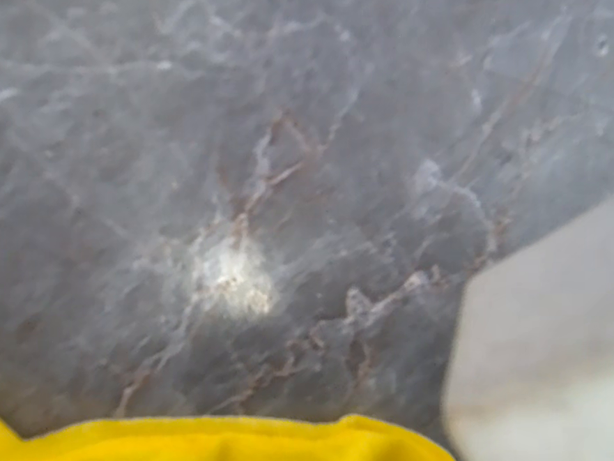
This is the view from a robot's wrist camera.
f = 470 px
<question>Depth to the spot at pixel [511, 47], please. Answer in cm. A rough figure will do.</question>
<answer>9 cm</answer>
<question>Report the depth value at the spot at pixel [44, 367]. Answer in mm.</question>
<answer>67 mm</answer>
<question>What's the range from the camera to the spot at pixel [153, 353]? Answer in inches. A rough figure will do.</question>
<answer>3 in</answer>
